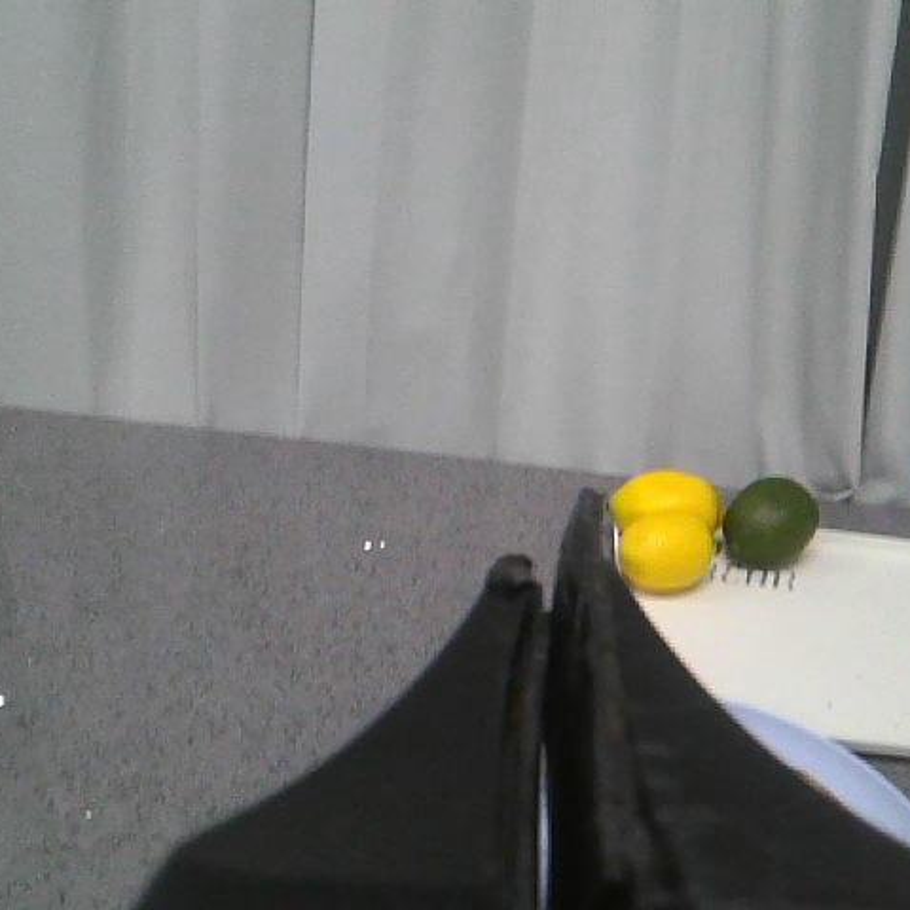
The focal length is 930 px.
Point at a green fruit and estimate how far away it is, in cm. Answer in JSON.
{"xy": [772, 520], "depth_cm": 70.8}
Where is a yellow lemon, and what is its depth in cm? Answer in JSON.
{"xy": [658, 491], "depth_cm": 71.7}
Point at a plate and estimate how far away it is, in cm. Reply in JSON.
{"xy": [859, 787], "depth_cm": 48.7}
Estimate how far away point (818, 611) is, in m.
0.69
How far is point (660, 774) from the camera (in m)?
0.07
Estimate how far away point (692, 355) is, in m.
0.83
